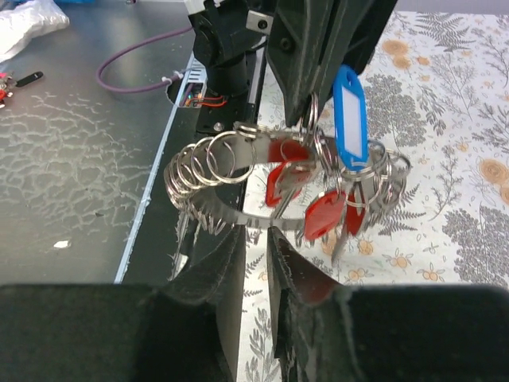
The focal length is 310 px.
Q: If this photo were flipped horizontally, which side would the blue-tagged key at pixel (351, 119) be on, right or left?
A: Left
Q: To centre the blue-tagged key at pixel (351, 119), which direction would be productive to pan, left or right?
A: Right
